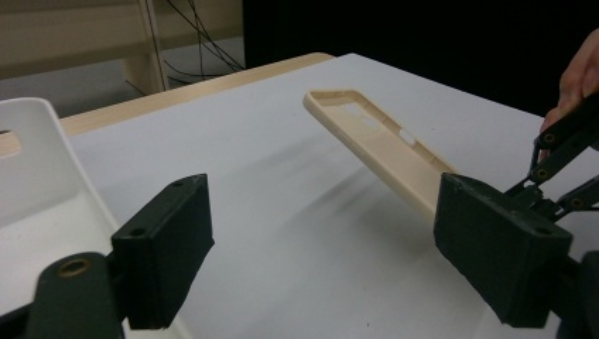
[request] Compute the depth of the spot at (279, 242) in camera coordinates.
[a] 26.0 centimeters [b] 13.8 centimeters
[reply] [a] 26.0 centimeters
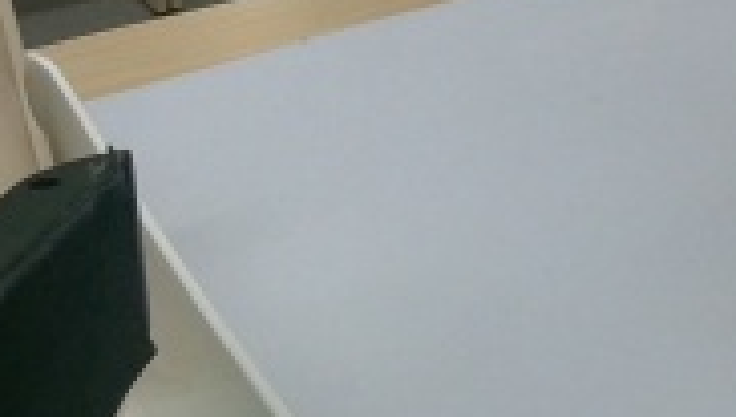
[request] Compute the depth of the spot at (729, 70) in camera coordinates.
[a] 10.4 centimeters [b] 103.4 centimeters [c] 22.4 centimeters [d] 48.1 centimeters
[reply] [d] 48.1 centimeters
